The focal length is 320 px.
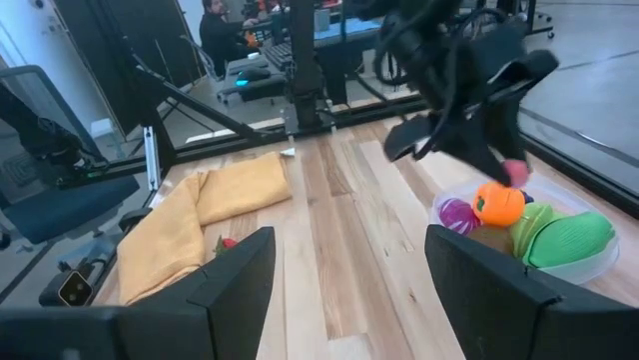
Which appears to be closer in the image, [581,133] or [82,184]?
[82,184]

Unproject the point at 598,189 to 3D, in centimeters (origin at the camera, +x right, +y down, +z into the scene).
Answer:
(38.7, 1.0, 44.9)

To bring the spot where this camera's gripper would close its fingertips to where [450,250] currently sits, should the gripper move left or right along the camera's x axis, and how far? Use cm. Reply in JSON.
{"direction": "right", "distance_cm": 2.5}

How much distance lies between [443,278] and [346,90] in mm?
1207

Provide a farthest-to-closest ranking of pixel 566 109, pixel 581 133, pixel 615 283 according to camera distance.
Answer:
pixel 566 109
pixel 581 133
pixel 615 283

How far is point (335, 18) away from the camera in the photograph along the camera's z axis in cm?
152.0

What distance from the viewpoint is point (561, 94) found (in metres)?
2.85

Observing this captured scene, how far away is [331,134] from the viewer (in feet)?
2.60

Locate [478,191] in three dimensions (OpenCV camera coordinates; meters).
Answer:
(0.192, 0.012, 0.394)

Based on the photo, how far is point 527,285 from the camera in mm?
64

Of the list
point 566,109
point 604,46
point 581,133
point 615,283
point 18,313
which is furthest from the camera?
point 604,46

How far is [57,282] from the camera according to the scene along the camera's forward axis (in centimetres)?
41.7

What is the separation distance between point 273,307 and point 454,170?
380mm

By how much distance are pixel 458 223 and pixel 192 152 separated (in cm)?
66.6

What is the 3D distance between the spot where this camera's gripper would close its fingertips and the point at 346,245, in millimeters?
357

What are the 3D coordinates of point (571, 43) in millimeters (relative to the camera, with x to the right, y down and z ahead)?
(3070, -1695, 3944)

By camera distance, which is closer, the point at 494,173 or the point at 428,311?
the point at 494,173

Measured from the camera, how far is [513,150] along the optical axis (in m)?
0.31

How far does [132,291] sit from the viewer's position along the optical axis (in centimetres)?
42.0

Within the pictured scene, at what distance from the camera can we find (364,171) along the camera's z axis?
62.1 centimetres

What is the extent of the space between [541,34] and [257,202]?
5374mm

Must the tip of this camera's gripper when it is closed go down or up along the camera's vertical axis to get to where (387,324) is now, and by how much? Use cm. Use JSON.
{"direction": "down", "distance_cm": 13.2}

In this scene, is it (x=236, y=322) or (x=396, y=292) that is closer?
(x=236, y=322)

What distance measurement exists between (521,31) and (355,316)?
0.31 meters

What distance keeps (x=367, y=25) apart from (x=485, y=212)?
3.435ft

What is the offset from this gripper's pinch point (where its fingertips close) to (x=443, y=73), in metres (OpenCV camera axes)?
(0.108, -0.123, 0.203)

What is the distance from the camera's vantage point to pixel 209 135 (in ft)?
3.00
